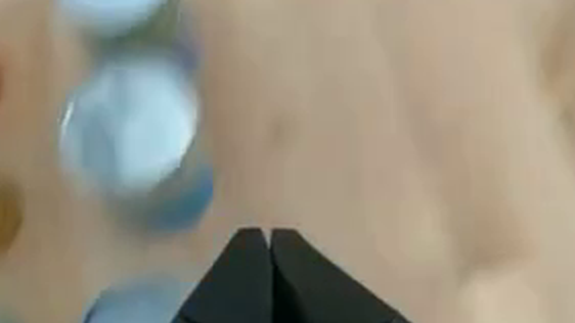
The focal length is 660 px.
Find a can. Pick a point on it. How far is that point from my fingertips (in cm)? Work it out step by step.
Where the fingertips would meet: at (278, 251), depth: about 10.9 cm
Can: at (127, 129), depth: about 30.6 cm
Forward = object depth - fingertip depth = 30.6 - 10.9 = 19.7 cm
Right of the fingertips: about -5.1 cm
Down from the fingertips: about -2.3 cm
Straight-line distance = sqrt(forward^2 + right^2 + down^2) = sqrt(19.7^2 + (-5.1)^2 + (-2.3)^2) = 20.5 cm
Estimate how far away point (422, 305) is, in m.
0.403
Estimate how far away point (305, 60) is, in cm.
46.0
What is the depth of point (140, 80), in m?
0.312
